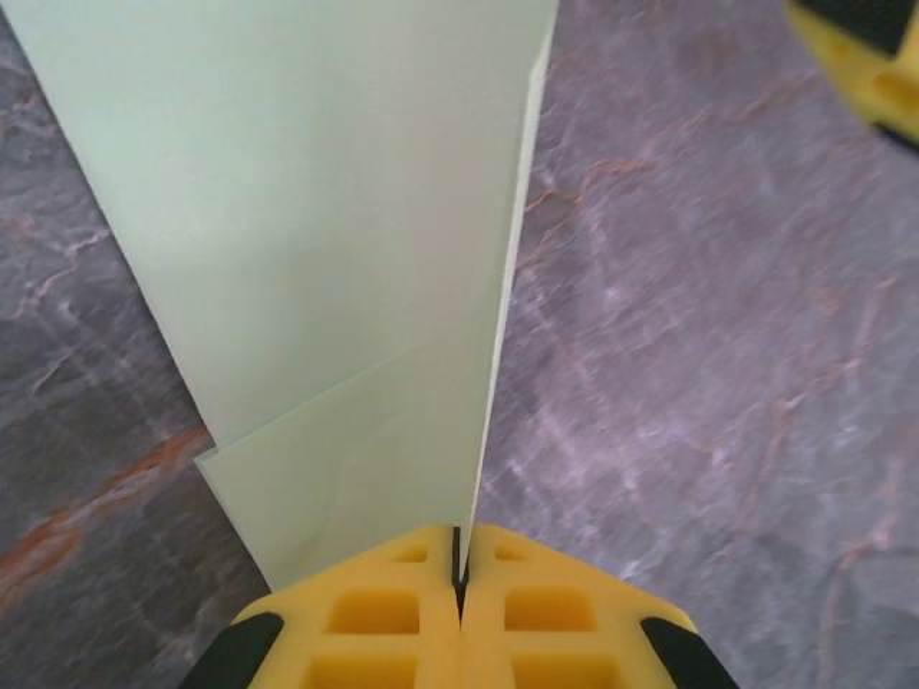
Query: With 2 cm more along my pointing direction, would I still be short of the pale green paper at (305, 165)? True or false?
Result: true
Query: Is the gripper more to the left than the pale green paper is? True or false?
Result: false
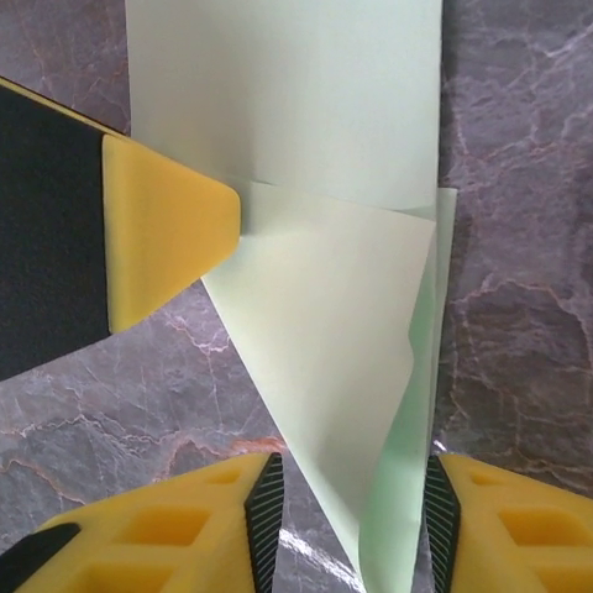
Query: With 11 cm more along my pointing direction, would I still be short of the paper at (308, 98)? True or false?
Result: false
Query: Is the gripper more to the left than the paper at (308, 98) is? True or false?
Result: false
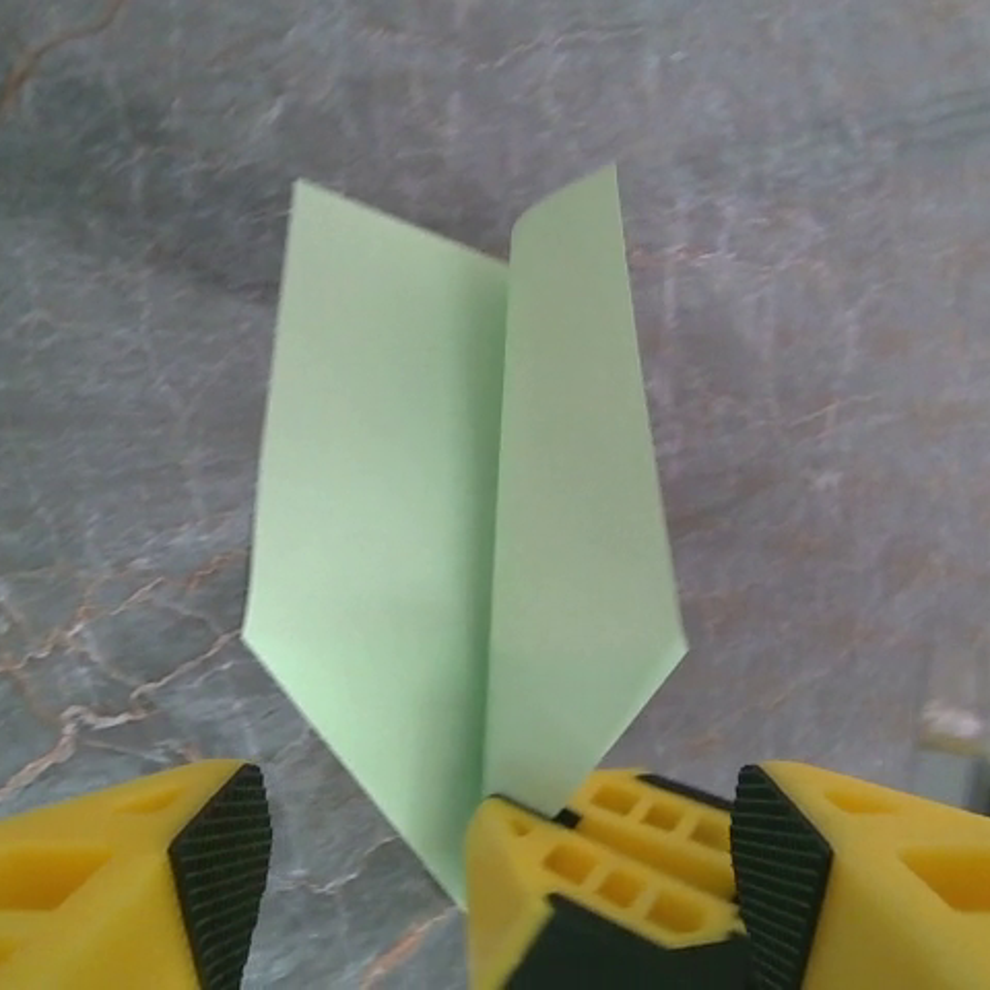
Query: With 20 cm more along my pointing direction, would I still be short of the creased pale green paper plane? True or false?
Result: false
